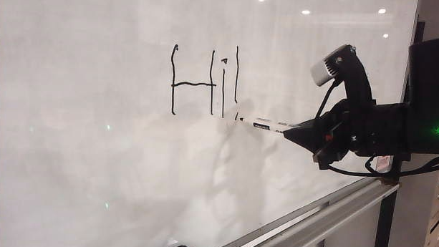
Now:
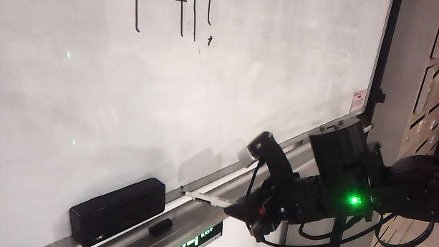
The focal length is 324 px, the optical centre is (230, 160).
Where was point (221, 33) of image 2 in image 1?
[247, 108]
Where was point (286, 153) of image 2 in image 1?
[313, 214]
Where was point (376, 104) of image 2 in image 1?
[402, 162]
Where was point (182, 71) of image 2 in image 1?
[212, 144]
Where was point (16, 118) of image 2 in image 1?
[65, 196]
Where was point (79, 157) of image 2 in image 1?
[117, 228]
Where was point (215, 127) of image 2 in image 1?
[242, 193]
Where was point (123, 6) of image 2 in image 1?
[161, 95]
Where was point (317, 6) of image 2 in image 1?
hidden
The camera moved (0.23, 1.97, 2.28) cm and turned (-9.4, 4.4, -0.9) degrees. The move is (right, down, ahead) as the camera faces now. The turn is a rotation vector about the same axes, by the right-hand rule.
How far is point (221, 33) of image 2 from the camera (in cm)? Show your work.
Match in image 1: (247, 108)
Lens distortion: small
Without the rotation = (247, 108) rotated by (9.4, -4.4, 0.9) degrees = (224, 52)
Shift in y = 52 - 33 = 19 px
Pixels from centre = 52 - 160 = -108 px
Depth = (focal length · move down - pixels from centre · move ahead) / shift = (324 · 1.97 - (-108) · 2.28) / 19 = (638.28 - (-246.24)) / 19 = 884.52 / 19 = 46.6 cm
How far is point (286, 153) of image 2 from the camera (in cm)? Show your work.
Match in image 1: (313, 214)
Lens distortion: small
Without the rotation = (313, 214) rotated by (9.4, -4.4, 0.9) degrees = (286, 161)
Shift in y = 161 - 153 = 8 px, too small to triangulate
Depth by eye ≈ 77.8 cm
